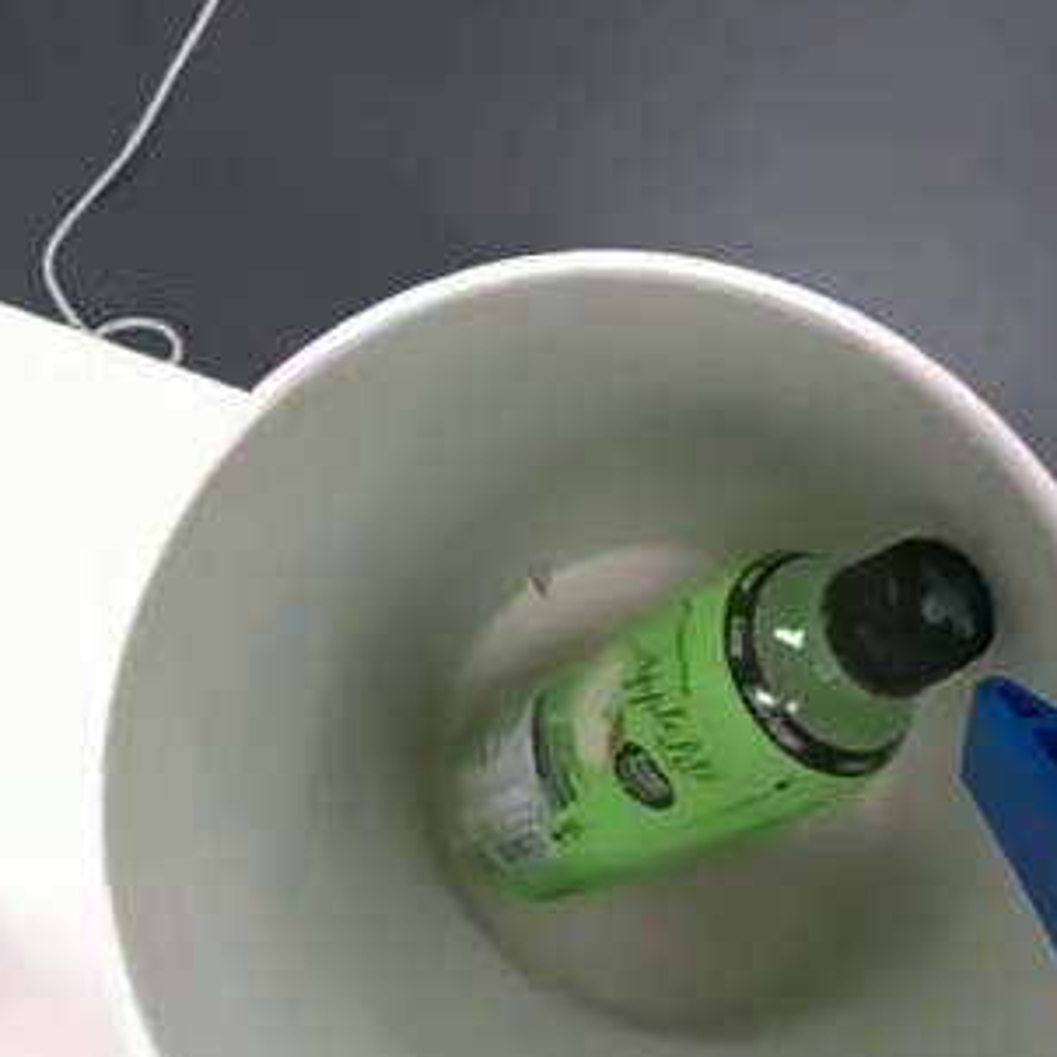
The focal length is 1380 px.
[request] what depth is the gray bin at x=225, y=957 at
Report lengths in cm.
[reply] Approximately 30.3 cm.
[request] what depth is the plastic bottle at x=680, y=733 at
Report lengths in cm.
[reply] Approximately 32.9 cm.
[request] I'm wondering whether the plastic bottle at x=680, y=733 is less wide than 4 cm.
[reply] No.
